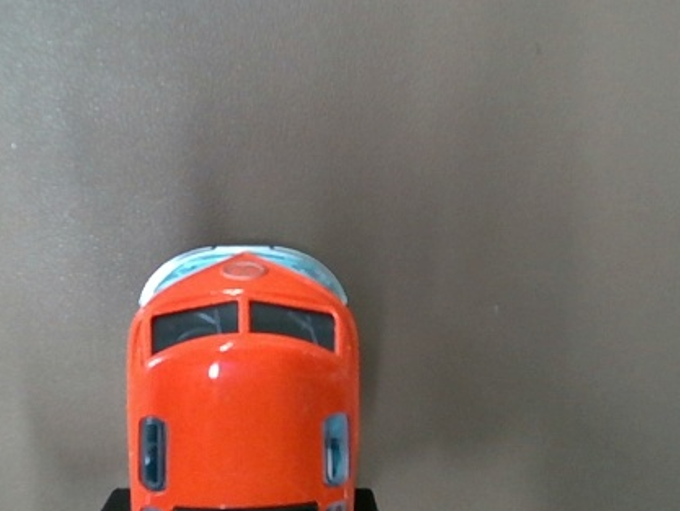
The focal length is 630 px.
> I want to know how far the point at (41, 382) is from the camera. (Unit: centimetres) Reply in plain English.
The depth is 15.4 cm.
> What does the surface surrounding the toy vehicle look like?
It is a plain, smooth, greyish-brown surface.
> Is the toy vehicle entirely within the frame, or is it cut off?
The toy vehicle is cut off by the bottom edge of the frame.
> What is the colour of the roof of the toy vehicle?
Bright orange-red.
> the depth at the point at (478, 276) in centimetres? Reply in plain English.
About 17.1 cm.
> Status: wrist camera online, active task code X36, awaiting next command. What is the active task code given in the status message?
The active task code is X36.
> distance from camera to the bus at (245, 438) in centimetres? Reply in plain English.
That's 11.2 cm.
